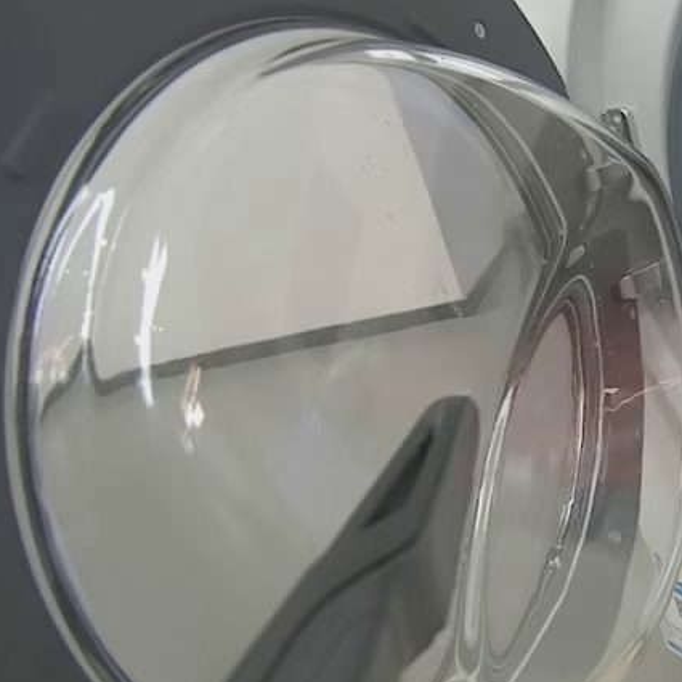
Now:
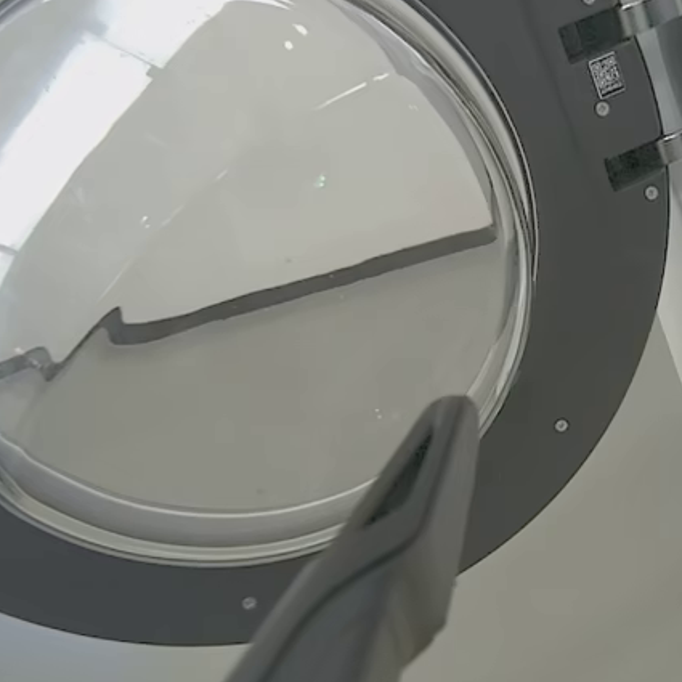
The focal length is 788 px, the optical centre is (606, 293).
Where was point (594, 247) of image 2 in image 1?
hidden
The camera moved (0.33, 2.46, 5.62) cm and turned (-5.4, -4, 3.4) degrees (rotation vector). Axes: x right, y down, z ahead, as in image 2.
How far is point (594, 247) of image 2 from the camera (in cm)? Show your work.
Same point in image 1: hidden, so can't triangulate
Depth ≈ 42.1 cm
